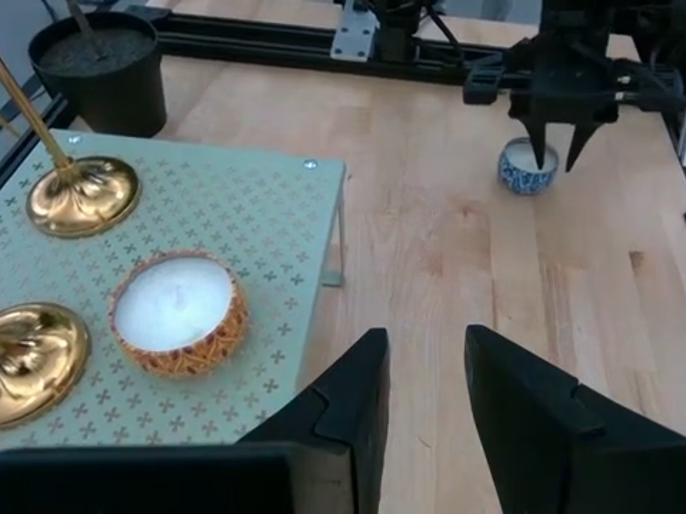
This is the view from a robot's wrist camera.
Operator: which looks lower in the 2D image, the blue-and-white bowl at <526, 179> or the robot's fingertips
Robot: The robot's fingertips.
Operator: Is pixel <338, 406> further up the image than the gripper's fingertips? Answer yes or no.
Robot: No.
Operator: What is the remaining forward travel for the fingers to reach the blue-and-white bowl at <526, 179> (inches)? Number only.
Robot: 15.2
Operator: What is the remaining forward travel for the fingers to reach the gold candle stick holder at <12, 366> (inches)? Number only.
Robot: 3.5
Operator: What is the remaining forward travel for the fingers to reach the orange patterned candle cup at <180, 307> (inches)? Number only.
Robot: 4.0
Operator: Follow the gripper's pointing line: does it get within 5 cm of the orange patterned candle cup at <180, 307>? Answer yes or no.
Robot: No.
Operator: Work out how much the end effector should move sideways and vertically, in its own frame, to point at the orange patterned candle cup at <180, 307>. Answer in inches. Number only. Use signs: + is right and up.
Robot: [-4.1, -1.6]
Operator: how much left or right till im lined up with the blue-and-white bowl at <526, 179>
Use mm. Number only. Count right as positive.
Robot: 141
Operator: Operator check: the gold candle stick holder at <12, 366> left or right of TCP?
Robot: left
